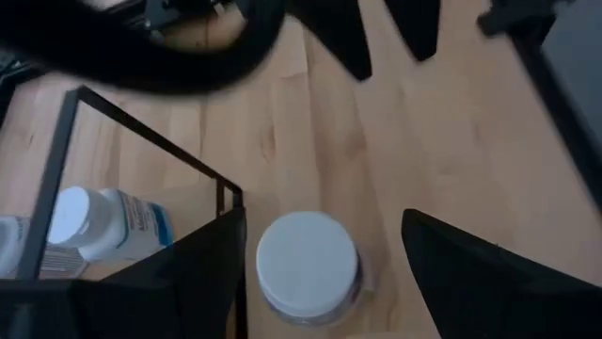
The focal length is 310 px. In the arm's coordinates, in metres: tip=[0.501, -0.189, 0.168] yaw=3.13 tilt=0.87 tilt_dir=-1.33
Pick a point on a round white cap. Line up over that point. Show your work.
Round white cap: at (306, 250)
Spot straight below the gripper: (351, 254)
Error right in the picture: about -0.022 m
Error up in the picture: about 0.004 m
Picture right, in the arm's axes = (cos(yaw), sin(yaw)) = (cos(3.13), sin(3.13)) = (-1.000, 0.012)
Picture up, in the arm's axes = (-sin(yaw), cos(yaw)) = (-0.012, -1.000)
Move = error right * picture right + error up * picture up = -0.022 * (-1.000, 0.012) + 0.004 * (-0.012, -1.000) = (0.022, -0.004) m
Goal = tip + move = (0.501, -0.189) + (0.022, -0.004) = (0.523, -0.193) m
Length of the move = sqrt(0.022^2 + (-0.004)^2) = 0.022 m
Lined up before moving (within 0.02 m)? 0.022 >= 0.02, so no
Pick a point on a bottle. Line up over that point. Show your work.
Bottle: at (111, 225)
Spot straight below the gripper: (351, 254)
Error right in the picture: about -0.161 m
Error up in the picture: about 0.030 m
Picture right, in the arm's axes = (cos(yaw), sin(yaw)) = (cos(3.13), sin(3.13)) = (-1.000, 0.012)
Picture up, in the arm's axes = (-sin(yaw), cos(yaw)) = (-0.012, -1.000)
Move = error right * picture right + error up * picture up = -0.161 * (-1.000, 0.012) + 0.030 * (-0.012, -1.000) = (0.161, -0.032) m
Goal = tip + move = (0.501, -0.189) + (0.161, -0.032) = (0.662, -0.221) m
Length of the move = sqrt(0.161^2 + (-0.032)^2) = 0.164 m
Lined up before moving (within 0.02 m)? 0.164 >= 0.02, so no
